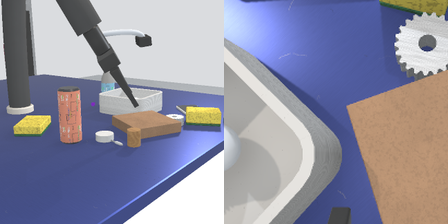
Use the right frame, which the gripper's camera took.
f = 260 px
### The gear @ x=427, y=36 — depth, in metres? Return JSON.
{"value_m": 0.203}

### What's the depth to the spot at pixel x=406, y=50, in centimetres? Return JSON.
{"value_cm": 20.3}

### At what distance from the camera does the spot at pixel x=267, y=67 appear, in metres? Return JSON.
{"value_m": 0.266}

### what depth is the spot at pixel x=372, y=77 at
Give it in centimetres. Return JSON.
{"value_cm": 23.2}

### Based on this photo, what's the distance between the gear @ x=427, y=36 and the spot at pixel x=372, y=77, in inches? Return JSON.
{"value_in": 2.3}

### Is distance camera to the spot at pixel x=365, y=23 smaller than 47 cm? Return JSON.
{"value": true}

